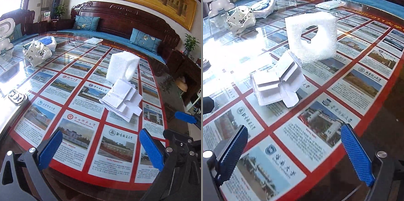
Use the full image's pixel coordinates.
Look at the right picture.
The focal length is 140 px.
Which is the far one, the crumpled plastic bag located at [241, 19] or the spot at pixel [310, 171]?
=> The crumpled plastic bag located at [241, 19].
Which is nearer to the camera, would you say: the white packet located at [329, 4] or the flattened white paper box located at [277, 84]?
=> The flattened white paper box.
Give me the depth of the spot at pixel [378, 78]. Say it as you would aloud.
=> Twenty-three centimetres.
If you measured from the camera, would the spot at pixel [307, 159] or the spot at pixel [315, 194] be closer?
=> The spot at pixel [315, 194].
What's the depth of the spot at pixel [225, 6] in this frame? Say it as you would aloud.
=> Sixty-eight centimetres.
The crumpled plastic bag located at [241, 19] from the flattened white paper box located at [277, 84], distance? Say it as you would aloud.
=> Thirty-three centimetres.
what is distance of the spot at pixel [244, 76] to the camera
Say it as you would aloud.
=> Twenty-five centimetres.
